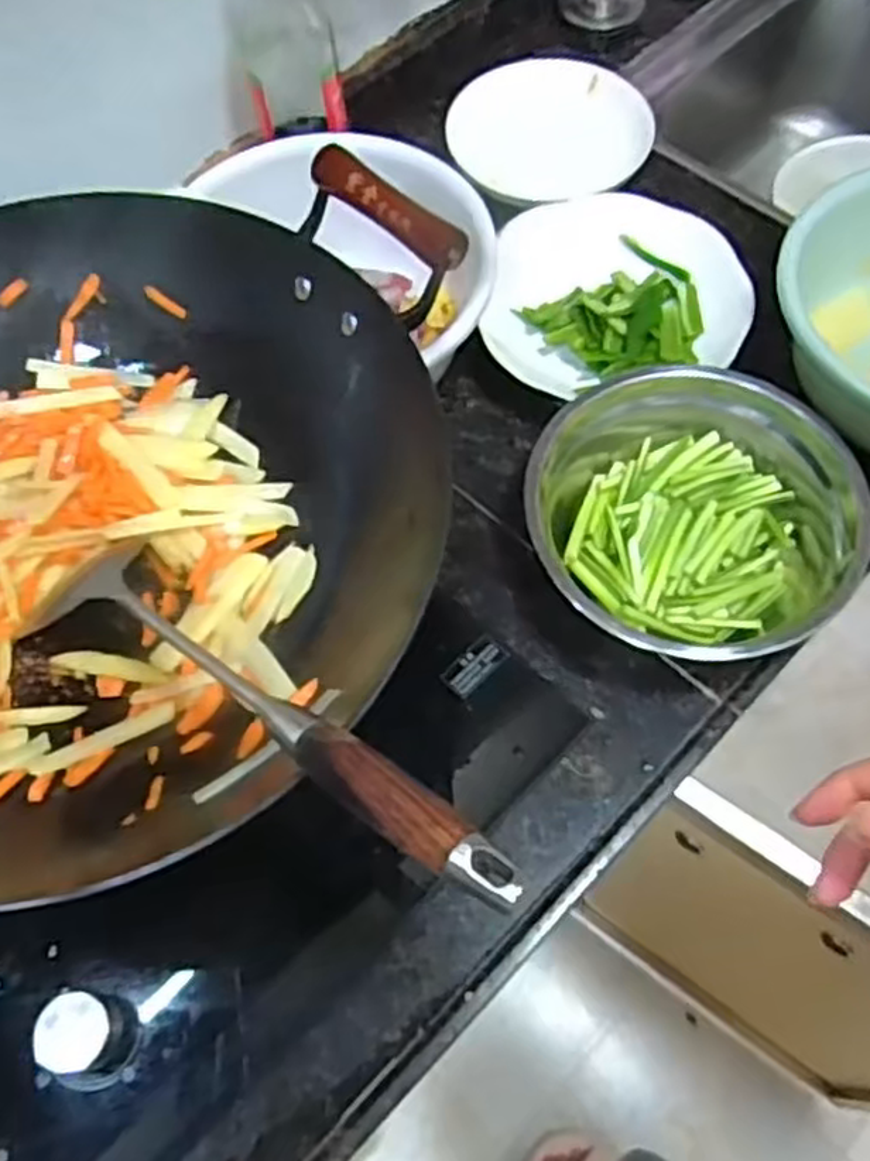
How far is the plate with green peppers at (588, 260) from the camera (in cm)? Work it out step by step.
Endpoints: (479, 319), (753, 319)
Actual size ≈ 21.4 cm
Size in the image = 753 - 479 = 274 px
Focal length ≈ 930 px
Distance = focal length · actual size / size in the image = 930 · 21.4 / 274 = 72.6 cm
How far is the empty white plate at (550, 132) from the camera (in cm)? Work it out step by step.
Endpoints: (443, 132), (655, 132)
Actual size ≈ 18.5 cm
Size in the image = 655 - 443 = 212 px
Distance = focal length · actual size / size in the image = 930 · 18.5 / 212 = 81.2 cm
